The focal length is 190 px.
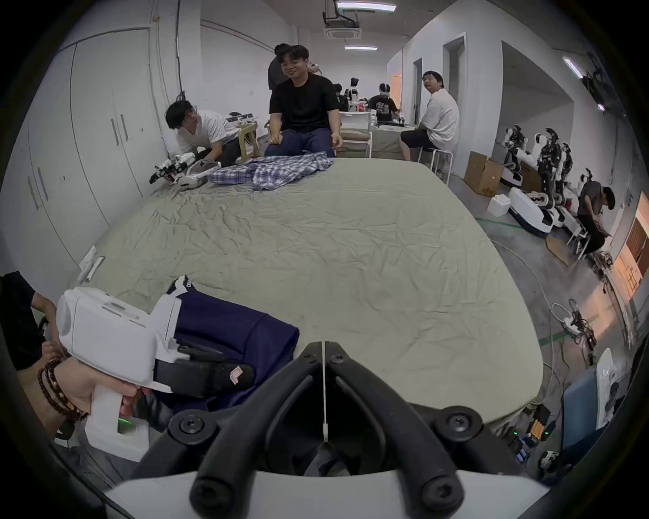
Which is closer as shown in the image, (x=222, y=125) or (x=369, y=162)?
(x=369, y=162)

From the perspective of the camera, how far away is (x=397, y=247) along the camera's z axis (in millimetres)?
432

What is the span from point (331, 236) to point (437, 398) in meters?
0.405

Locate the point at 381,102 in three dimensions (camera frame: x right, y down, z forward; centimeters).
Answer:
(104.6, -287.7, 263.4)

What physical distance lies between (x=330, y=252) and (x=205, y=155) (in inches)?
64.64

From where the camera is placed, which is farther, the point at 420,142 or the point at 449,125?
the point at 420,142

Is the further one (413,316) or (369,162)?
(369,162)

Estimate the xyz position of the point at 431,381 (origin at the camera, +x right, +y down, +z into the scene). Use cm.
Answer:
(15.9, 18.2, 22.1)

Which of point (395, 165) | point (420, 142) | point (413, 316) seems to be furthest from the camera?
point (420, 142)

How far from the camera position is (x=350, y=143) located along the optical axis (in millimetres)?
1754

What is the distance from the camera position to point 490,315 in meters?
0.278

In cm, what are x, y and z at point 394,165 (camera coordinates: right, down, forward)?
(36.4, -49.0, 87.9)

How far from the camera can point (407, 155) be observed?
181.9 centimetres

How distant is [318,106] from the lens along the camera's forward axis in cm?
106.7

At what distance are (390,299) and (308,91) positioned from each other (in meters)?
1.405

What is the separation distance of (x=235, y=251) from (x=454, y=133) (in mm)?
2098

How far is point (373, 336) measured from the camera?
0.287m

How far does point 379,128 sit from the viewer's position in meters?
2.111

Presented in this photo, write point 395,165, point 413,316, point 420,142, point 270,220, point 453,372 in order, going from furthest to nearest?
point 420,142 → point 395,165 → point 270,220 → point 413,316 → point 453,372

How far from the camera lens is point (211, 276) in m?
0.397

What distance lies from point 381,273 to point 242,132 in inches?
62.15

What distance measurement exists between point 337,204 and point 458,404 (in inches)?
23.00

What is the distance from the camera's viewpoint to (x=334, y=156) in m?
1.116
